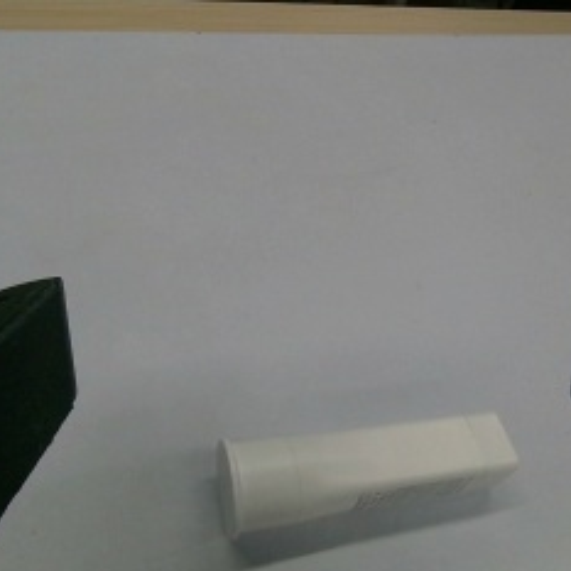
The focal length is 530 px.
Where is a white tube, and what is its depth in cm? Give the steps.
Pixel: (290, 479)
Opposite edges: (362, 429), (371, 505)
Size in pixels = sqrt((371 - 362)^2 + (505 - 429)^2) = 77 px
Real size ≈ 2.1 cm
Depth = focal length * real size / size in pixels = 530 * 2.1 / 77 = 14.5 cm
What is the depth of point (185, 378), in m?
0.186
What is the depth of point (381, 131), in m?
0.307
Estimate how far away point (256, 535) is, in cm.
15.7
